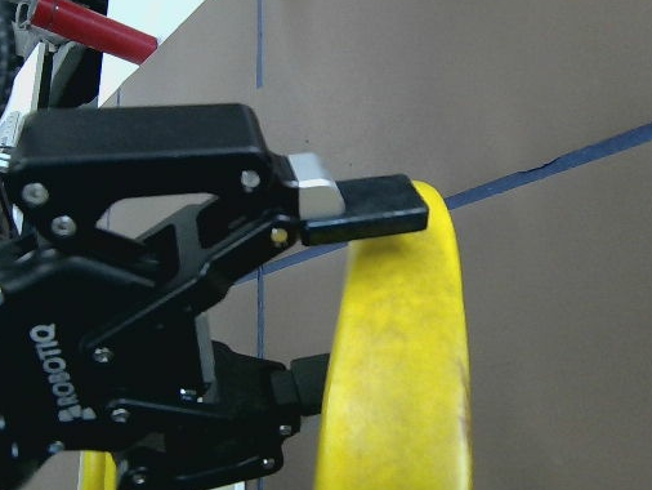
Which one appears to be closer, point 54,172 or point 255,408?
point 54,172

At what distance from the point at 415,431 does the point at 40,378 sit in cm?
11.0

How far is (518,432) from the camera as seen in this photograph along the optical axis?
352mm

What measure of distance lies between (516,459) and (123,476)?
23.4 cm

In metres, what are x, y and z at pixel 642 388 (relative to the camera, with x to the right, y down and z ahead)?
(0.162, 0.073, 0.305)

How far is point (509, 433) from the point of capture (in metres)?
0.356

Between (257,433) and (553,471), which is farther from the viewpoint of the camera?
(553,471)

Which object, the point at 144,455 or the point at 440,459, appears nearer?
the point at 440,459

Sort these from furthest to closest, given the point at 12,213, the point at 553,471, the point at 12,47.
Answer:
the point at 553,471 → the point at 12,213 → the point at 12,47

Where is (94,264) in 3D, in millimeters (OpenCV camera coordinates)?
(-62, 5, 160)

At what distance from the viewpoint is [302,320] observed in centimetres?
52.1

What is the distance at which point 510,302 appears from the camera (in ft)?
1.212

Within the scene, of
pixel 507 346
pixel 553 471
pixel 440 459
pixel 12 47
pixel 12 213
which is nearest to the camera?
pixel 440 459

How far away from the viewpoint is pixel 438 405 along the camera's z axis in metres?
0.133

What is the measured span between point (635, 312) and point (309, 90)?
0.363 m

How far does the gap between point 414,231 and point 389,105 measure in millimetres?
337

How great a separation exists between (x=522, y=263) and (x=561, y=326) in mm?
45

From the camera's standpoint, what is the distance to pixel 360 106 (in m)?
0.509

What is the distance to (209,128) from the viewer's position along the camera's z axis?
15.6 centimetres

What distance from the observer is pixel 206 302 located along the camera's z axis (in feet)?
0.561

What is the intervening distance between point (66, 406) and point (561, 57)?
0.337 meters

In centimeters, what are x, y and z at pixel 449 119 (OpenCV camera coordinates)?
(9.0, -9.2, 43.1)

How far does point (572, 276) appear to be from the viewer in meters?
0.342
